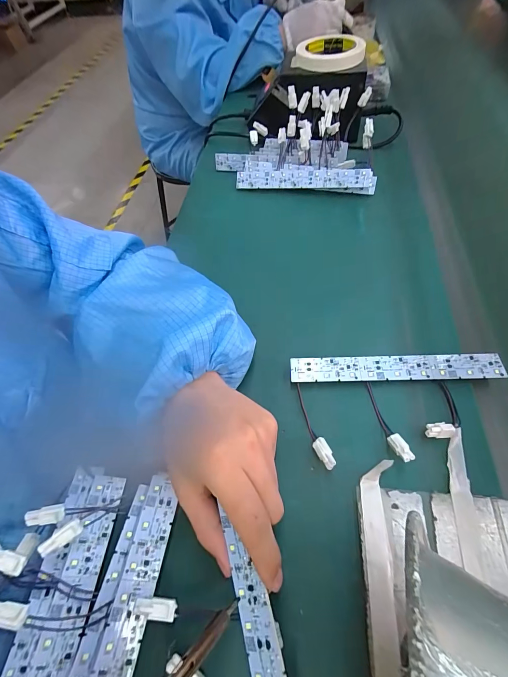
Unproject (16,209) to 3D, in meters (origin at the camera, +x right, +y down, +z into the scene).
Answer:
(-0.214, -0.118, 0.285)

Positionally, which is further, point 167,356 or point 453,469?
point 453,469

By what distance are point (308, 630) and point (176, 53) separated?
91.5cm

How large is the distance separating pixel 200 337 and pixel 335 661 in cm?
22.5

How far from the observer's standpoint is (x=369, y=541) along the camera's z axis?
0.233 m

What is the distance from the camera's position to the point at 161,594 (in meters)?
0.229

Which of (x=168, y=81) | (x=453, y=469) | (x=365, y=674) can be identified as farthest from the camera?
(x=168, y=81)

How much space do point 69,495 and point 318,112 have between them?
0.560m

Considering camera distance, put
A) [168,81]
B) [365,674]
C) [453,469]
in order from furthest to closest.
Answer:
1. [168,81]
2. [453,469]
3. [365,674]

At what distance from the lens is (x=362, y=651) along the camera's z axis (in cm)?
21.0

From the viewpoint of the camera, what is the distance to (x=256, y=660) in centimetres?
19.5

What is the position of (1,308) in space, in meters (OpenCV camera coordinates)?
(-0.198, -0.026, 0.255)

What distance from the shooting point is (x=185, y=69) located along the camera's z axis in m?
0.640

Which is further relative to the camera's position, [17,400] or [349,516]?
[17,400]

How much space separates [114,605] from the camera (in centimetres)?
22.4

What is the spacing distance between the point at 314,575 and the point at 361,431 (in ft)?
0.353

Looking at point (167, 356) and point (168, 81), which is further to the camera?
point (168, 81)

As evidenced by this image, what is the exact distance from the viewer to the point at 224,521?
0.216 m

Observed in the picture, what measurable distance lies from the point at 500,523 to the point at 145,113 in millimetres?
1170

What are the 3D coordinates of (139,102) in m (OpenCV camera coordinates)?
(-0.339, -0.708, 0.894)

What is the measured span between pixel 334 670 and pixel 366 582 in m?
0.051

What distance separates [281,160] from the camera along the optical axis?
17.82 inches

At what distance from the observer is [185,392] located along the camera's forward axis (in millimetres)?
245
